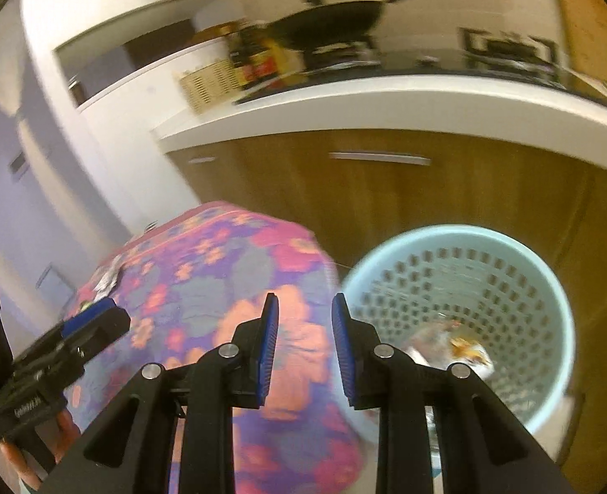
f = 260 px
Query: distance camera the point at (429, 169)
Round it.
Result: 30 cm
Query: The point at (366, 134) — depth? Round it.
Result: 32 cm
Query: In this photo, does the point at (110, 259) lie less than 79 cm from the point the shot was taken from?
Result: Yes
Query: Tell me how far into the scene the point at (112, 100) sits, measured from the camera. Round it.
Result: 52 cm
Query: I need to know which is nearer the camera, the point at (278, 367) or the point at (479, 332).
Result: The point at (278, 367)
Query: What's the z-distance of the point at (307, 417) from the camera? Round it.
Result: 16 cm
